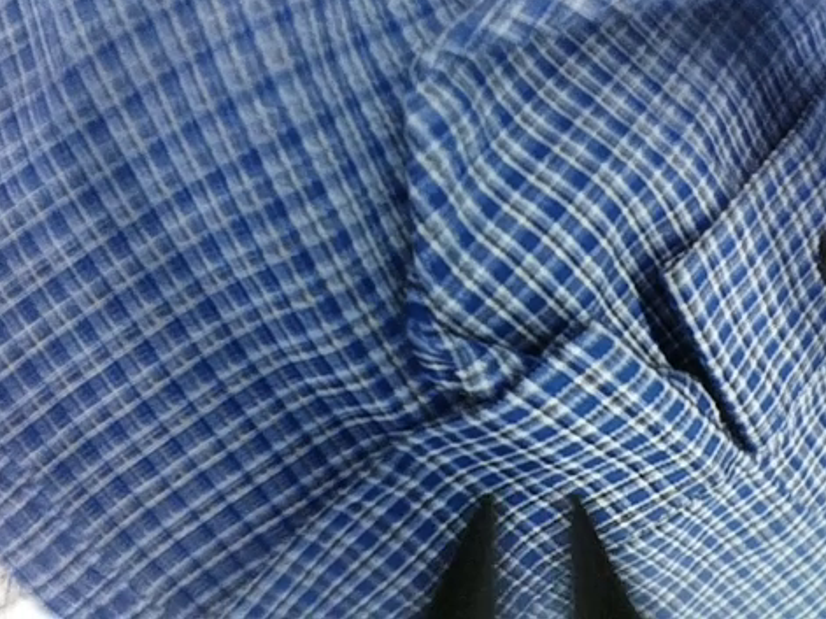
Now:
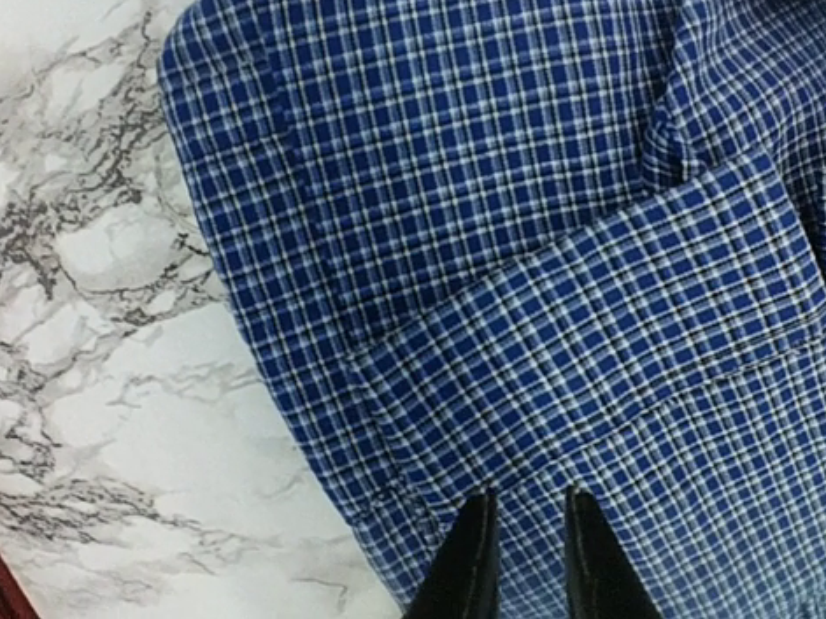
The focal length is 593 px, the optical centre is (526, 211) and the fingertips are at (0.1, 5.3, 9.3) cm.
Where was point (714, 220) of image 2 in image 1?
[552, 426]
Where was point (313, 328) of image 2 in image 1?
out of view
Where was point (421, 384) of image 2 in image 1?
out of view
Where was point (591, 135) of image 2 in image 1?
[337, 347]
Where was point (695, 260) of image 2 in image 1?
[543, 460]
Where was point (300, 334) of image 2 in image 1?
out of view
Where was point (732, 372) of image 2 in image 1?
[626, 539]
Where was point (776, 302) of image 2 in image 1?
[659, 469]
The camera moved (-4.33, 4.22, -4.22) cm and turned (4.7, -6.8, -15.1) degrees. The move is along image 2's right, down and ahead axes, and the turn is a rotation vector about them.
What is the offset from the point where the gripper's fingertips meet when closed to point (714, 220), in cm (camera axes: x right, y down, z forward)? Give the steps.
Match in image 1: (552, 426)
Lens distortion: small
Without the rotation = (552, 426) rotated by (-4.7, 6.8, 15.1) degrees = (558, 493)
Disparity in y = 493 - 220 = 273 px
Pixels from centre = 493 - 211 = 282 px
Depth = (focal length * move down - pixels from centre * move ahead) / disparity = (593 * 4.22 - 282 * (-4.22)) / 273 = (2502.46 - (-1190.04)) / 273 = 3692.5 / 273 = 13.5 cm
Right of the camera = (x - centre x) * depth / focal length = (714 - 526) * 13.5 / 593 = 4.3 cm
Down from the camera = (y - centre y) * depth / focal length = (220 - 211) * 13.5 / 593 = 0.2 cm
Offset = (right, down, depth) - fingertips = (4.3, 0.2, 13.5) - (0.1, 5.3, 9.3) = (4.2, -5.1, 4.2) cm
Is that point where the fingertips would close? no
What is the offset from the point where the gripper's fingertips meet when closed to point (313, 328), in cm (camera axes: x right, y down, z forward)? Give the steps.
Match in image 1: out of view, so can't triangulate
Depth: about 13.6 cm
Right of the camera: about -5.2 cm
Down from the camera: about 2.8 cm
Offset = (right, down, depth) - fingertips = (-5.2, 2.8, 13.6) - (0.1, 5.3, 9.3) = (-5.3, -2.5, 4.3) cm
Is that point where the fingertips would close? no
